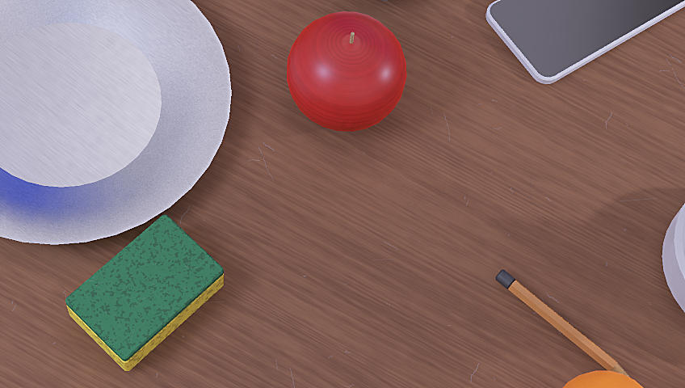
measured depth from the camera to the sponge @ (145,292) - 0.839 meters.
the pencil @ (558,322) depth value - 0.873 meters.
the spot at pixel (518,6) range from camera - 0.981 meters.
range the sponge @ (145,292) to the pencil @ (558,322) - 0.272 meters.
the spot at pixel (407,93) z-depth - 0.951 meters.
